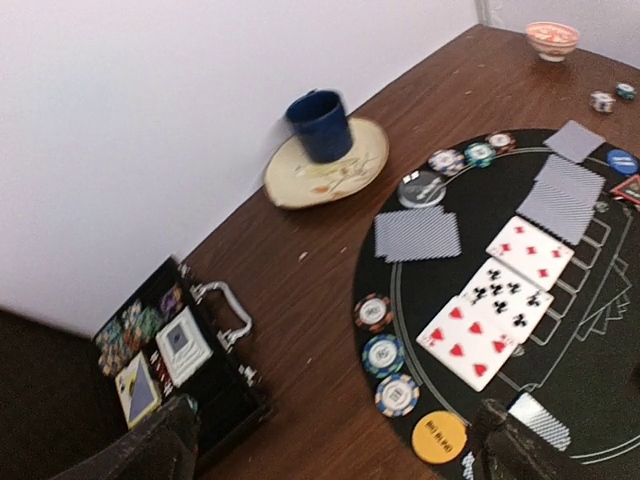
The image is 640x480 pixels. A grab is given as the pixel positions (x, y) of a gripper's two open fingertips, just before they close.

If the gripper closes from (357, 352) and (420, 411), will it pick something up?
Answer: Yes

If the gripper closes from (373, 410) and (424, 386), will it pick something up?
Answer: Yes

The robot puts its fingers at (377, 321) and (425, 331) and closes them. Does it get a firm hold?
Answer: No

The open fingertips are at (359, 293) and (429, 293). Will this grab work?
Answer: No

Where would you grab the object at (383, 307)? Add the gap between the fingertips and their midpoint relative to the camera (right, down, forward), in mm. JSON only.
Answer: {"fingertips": [[349, 328], [400, 299]], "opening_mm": 63, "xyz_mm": [50, 69, 354]}

